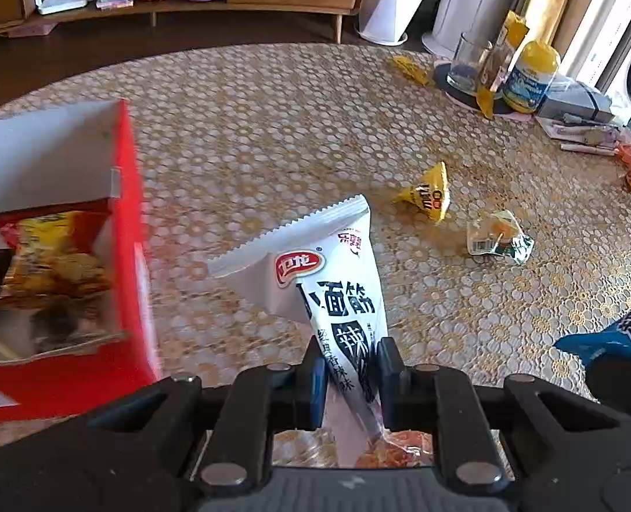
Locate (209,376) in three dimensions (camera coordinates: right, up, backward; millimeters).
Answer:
(-77, -86, -297)

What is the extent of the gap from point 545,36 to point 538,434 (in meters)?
1.860

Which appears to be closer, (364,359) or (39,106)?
(364,359)

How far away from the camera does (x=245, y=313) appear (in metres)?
0.332

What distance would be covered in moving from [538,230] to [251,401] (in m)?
0.442

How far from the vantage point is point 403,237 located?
40.2 centimetres

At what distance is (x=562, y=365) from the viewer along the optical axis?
0.334 meters

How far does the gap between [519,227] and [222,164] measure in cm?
30.3

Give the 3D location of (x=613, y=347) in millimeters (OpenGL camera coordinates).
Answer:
(120, -38, -143)

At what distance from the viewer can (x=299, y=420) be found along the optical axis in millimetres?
94

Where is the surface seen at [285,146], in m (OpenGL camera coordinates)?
(-0.033, 0.117, -0.458)

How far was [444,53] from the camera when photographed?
167.2 cm

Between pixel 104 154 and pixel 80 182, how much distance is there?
0.130ft

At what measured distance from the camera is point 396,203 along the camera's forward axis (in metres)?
0.428

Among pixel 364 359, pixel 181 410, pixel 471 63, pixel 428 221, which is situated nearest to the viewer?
pixel 181 410

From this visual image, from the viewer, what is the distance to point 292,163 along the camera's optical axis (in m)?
0.442

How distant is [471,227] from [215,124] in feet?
0.969

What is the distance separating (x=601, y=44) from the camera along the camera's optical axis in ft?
4.372

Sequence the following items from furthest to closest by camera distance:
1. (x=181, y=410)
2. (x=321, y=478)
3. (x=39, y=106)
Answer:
1. (x=39, y=106)
2. (x=181, y=410)
3. (x=321, y=478)

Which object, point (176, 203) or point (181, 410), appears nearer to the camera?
point (181, 410)

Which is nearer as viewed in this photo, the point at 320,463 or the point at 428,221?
the point at 320,463

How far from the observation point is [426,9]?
171.0 cm

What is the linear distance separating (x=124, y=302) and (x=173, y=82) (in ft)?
1.306
